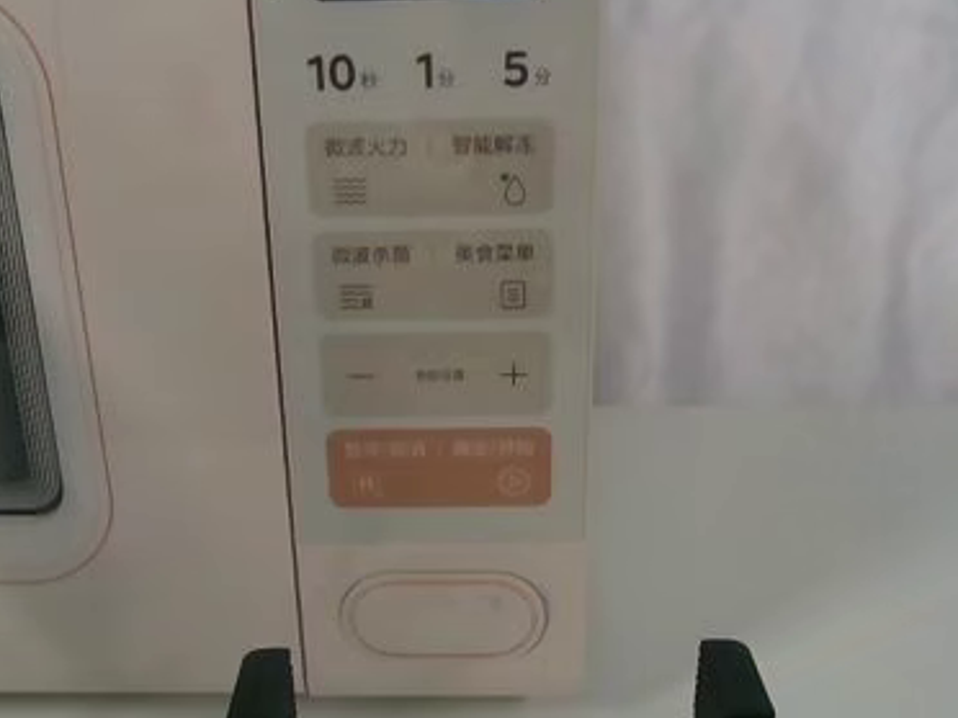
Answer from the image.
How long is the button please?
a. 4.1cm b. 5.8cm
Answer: b
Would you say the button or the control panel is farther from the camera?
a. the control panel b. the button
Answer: b
